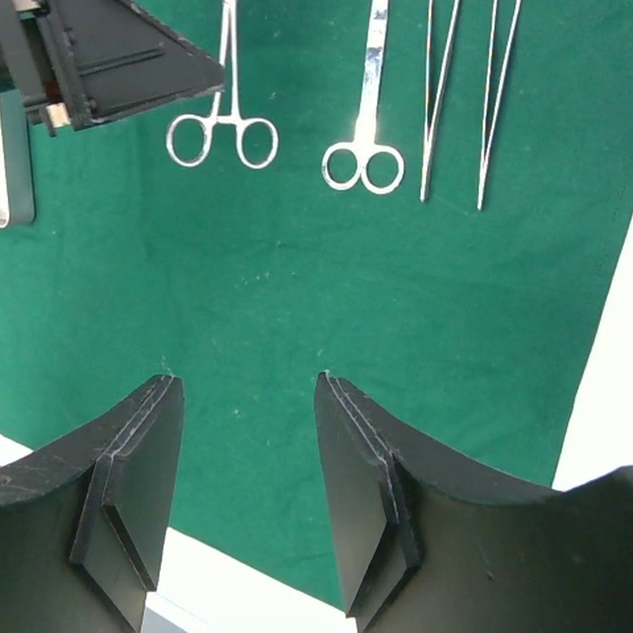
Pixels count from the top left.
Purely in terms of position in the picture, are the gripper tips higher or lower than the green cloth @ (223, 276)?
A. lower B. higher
A
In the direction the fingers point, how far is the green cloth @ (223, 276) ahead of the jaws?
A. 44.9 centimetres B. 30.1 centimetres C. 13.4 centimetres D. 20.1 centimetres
D
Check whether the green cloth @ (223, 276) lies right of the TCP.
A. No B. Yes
A
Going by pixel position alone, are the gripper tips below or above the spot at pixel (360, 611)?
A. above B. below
A
